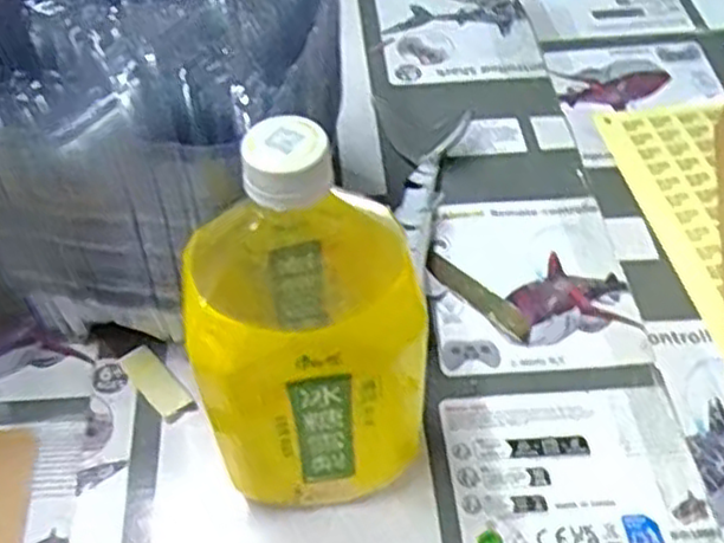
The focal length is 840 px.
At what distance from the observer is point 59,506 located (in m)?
0.405

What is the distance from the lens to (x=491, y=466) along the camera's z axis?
0.425m

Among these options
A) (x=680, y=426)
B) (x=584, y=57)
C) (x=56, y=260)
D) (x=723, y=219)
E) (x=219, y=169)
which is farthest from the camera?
(x=584, y=57)

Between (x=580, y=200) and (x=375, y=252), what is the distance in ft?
0.678

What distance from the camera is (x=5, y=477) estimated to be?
0.415 meters

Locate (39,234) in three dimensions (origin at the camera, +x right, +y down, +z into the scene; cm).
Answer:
(-15.3, -1.7, 39.1)

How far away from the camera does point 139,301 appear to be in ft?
1.352

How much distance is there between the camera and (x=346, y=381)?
32.4cm

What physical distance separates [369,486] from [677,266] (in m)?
0.235

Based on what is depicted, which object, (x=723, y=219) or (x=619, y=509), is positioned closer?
(x=619, y=509)

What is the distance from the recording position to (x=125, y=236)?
372 mm

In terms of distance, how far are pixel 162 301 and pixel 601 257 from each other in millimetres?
265

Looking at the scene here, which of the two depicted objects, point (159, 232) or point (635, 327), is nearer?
point (159, 232)

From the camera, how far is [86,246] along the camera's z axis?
1.266ft

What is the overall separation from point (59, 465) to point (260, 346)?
182mm

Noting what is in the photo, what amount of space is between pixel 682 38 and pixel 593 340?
0.294 m

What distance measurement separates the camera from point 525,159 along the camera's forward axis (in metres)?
0.566

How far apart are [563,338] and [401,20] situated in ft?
0.981

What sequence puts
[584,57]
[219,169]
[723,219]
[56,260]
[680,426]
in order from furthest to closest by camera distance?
[584,57] > [723,219] > [680,426] > [56,260] > [219,169]

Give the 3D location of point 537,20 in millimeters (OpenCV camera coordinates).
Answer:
(136, -195, 660)

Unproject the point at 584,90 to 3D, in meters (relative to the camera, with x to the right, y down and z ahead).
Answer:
(0.159, -0.129, 0.608)

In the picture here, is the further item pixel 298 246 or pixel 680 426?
pixel 680 426

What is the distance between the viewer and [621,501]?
0.415 metres
